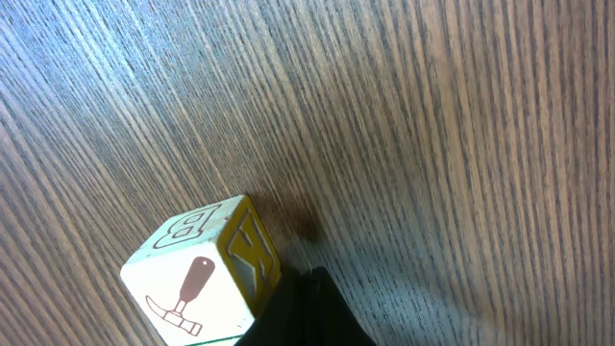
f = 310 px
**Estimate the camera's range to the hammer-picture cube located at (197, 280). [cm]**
8.0 centimeters

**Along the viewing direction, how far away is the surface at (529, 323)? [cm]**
11.1 centimeters

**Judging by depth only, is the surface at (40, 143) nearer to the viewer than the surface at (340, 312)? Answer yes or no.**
No

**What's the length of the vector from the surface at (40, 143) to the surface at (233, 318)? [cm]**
8.9 centimeters

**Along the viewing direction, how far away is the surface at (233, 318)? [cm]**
8.4 centimeters

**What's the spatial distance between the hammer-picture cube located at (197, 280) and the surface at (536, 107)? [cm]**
10.3 centimeters

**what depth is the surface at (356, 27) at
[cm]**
8.3 centimeters

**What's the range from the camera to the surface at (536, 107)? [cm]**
8.5 centimeters

